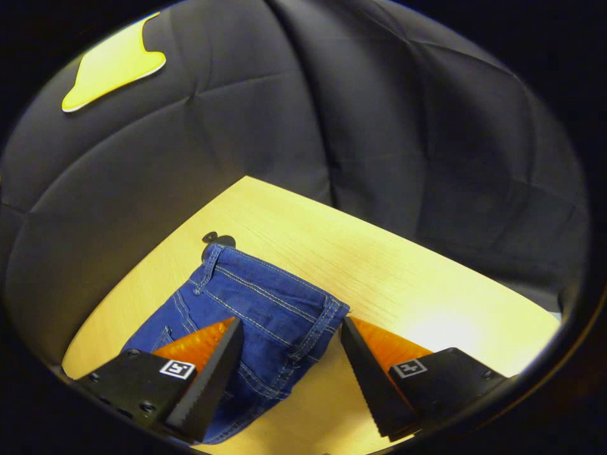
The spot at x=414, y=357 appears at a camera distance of 6.9 centimeters.
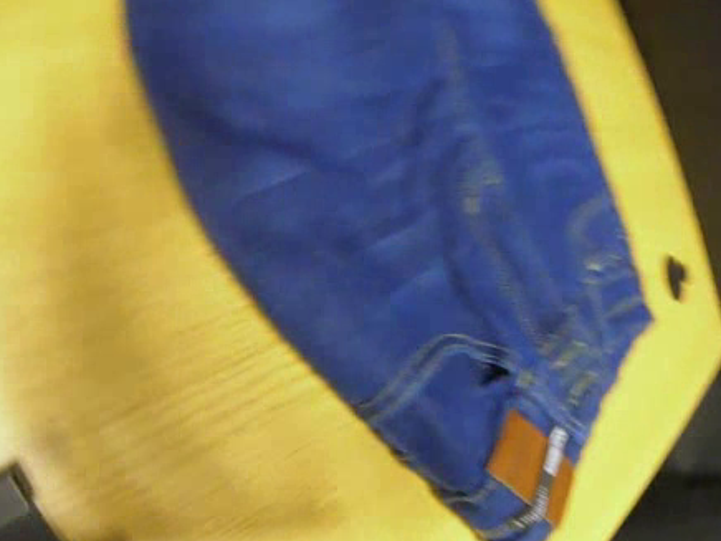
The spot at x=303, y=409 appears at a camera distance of 21.2 centimeters.
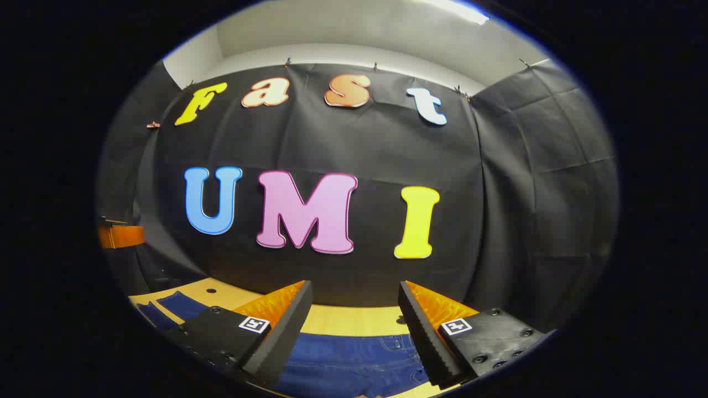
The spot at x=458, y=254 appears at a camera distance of 65.1 centimeters.
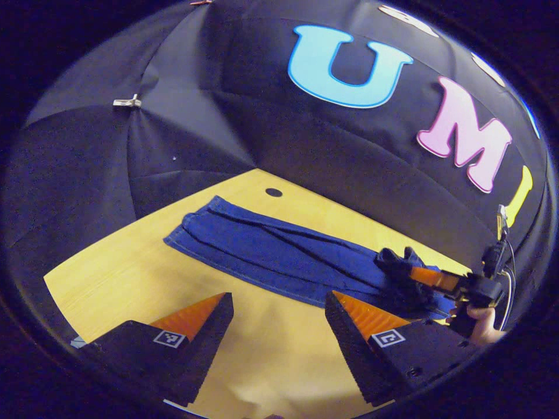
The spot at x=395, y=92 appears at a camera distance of 31.3 centimeters.
